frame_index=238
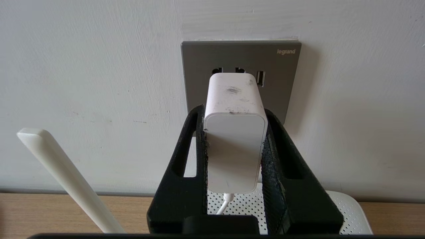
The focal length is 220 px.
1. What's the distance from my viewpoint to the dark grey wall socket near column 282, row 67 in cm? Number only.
15.6
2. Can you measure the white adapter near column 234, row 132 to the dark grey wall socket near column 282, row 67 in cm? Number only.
8.1
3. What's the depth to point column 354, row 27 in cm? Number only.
14.5
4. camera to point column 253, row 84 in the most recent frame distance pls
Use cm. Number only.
12.2
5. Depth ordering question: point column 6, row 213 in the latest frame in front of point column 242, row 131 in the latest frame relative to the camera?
No.
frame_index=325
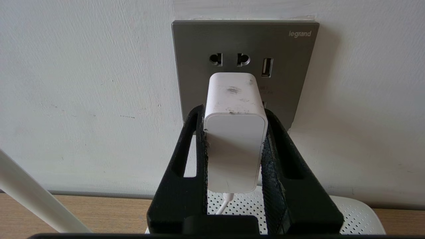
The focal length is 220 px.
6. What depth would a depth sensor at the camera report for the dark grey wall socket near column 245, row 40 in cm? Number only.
12.5
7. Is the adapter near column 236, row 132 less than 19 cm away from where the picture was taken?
Yes.
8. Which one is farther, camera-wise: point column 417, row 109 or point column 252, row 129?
point column 417, row 109
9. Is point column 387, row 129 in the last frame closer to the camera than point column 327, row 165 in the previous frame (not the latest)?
Yes.
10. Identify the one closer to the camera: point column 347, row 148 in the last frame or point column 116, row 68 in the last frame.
point column 116, row 68 in the last frame
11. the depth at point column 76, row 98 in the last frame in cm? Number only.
16.9
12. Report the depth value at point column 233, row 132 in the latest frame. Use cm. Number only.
10.2
